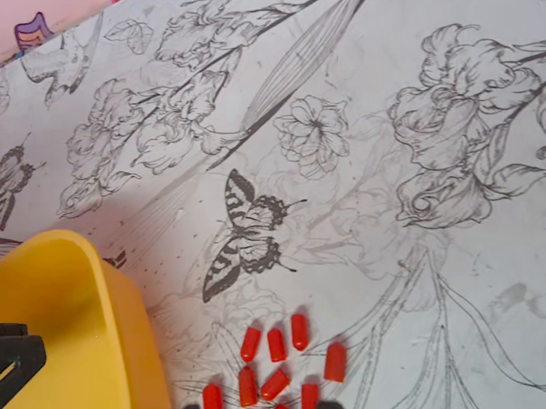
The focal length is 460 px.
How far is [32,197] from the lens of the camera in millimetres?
416

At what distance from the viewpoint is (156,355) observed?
30.1cm

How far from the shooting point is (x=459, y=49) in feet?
1.042

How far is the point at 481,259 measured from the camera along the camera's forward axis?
10.47 inches

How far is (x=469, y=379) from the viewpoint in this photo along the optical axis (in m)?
0.248

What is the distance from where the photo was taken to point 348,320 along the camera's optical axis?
28.0cm

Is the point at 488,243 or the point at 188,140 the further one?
the point at 188,140

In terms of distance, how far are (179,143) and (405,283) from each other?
206 mm

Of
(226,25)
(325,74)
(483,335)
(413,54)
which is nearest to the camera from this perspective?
(483,335)

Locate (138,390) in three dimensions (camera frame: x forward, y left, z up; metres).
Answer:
(0.250, 0.072, -0.090)

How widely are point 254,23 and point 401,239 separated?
0.223m

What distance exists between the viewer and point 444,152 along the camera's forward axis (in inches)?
11.61

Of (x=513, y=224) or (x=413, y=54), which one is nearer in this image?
(x=513, y=224)

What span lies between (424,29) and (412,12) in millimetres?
19

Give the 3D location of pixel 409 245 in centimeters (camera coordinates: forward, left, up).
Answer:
(28.2, -8.1, -2.2)

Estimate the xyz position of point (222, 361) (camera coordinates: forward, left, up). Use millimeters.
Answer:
(297, 33, -91)

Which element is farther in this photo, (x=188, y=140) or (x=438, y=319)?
(x=188, y=140)

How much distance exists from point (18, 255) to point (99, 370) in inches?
3.61

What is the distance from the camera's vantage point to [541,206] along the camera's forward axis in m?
0.265

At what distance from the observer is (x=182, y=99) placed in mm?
394

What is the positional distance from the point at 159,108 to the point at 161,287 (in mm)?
151

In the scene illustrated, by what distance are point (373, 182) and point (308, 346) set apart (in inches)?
4.12

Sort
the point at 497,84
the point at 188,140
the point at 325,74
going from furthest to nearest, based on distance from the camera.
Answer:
the point at 188,140
the point at 325,74
the point at 497,84
